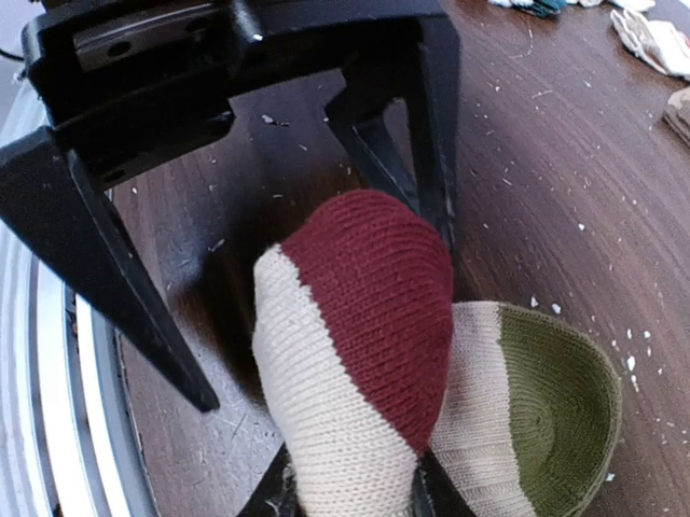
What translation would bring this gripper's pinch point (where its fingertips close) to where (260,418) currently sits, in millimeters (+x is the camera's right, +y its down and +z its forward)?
(-32, 0, 21)

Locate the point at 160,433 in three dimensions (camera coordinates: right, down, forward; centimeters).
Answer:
(-7.0, 6.5, 11.1)

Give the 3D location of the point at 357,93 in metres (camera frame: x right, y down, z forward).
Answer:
(0.003, -0.060, 0.125)

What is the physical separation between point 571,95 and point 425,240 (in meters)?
0.174

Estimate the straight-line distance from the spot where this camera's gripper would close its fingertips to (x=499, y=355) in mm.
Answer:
54

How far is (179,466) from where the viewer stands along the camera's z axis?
0.346 ft

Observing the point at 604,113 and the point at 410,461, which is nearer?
the point at 410,461

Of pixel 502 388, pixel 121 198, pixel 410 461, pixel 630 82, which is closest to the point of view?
pixel 410 461

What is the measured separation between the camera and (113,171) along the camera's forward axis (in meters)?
0.093

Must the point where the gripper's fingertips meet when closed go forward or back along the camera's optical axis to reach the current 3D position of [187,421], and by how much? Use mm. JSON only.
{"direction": "forward", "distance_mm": 21}

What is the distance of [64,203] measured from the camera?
5.3cm

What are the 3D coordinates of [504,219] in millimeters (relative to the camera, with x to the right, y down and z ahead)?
(63, -15, 141)

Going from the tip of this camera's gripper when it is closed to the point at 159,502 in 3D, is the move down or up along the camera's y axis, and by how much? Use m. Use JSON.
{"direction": "down", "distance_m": 0.034}

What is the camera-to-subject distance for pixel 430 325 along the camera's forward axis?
0.075 metres

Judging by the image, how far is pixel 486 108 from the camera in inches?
6.73

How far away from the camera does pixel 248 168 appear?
0.531 feet

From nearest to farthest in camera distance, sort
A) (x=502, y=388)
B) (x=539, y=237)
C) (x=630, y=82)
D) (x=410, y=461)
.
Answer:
(x=410, y=461) → (x=502, y=388) → (x=539, y=237) → (x=630, y=82)

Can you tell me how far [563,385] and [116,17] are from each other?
14.7 cm

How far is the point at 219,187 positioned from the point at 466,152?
11.4 centimetres

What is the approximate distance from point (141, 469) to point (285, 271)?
0.103m

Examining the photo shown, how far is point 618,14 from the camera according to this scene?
211 millimetres

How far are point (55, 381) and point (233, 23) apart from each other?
160mm

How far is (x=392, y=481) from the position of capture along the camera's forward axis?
6.1 cm

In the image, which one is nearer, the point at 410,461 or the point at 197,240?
the point at 410,461

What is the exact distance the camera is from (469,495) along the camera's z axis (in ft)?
0.270

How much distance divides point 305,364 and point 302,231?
31 millimetres

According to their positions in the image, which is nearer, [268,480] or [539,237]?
[268,480]
